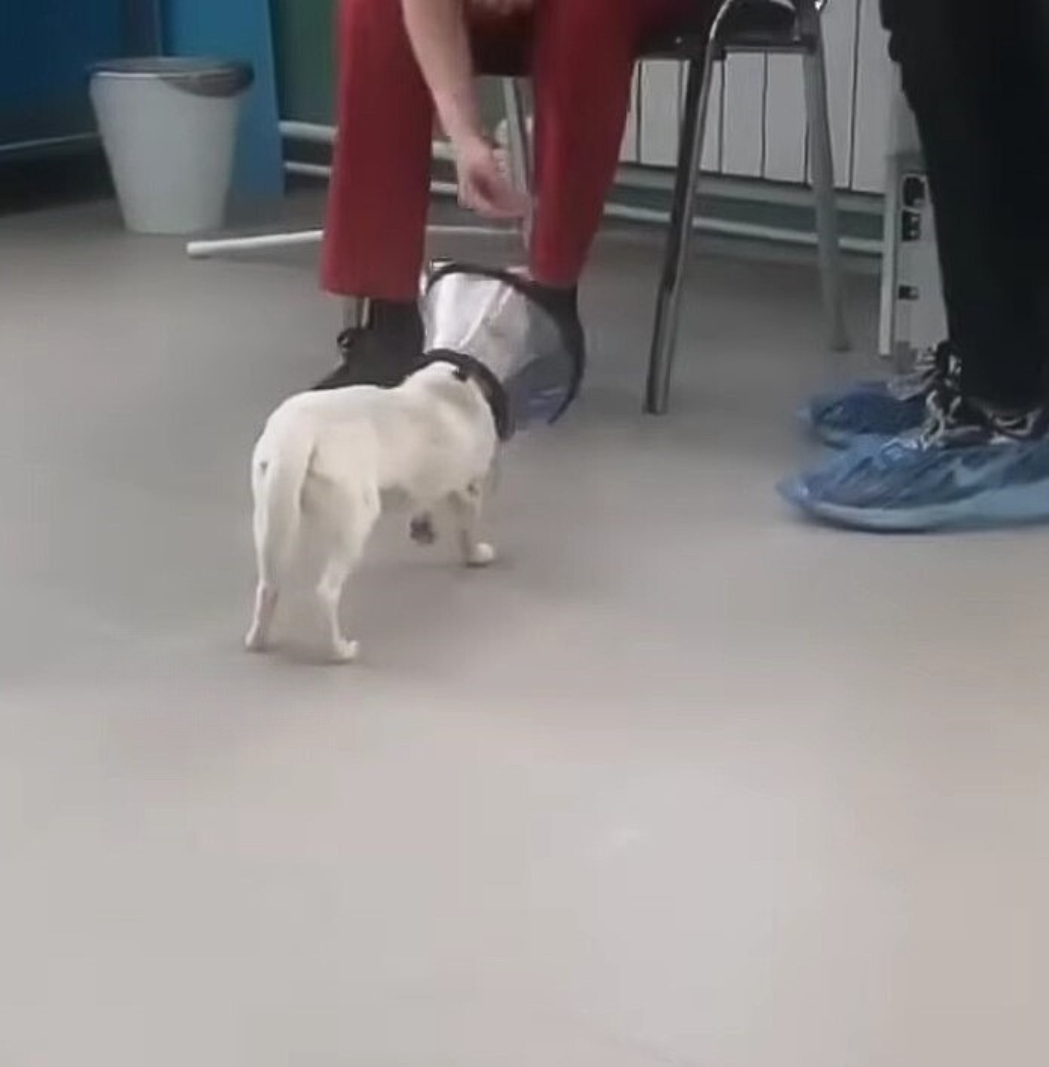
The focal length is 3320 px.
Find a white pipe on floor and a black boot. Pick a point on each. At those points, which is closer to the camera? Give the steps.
White pipe on floor: at (252, 243), depth ≈ 492.6 cm
Black boot: at (379, 347), depth ≈ 369.7 cm
Depths: 369.7 < 492.6
Closer: black boot
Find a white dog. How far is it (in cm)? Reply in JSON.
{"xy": [364, 477], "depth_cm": 316.0}
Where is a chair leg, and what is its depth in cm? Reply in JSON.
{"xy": [678, 234], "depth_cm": 388.4}
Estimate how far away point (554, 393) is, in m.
3.805
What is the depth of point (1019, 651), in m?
3.191
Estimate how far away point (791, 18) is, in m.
3.965
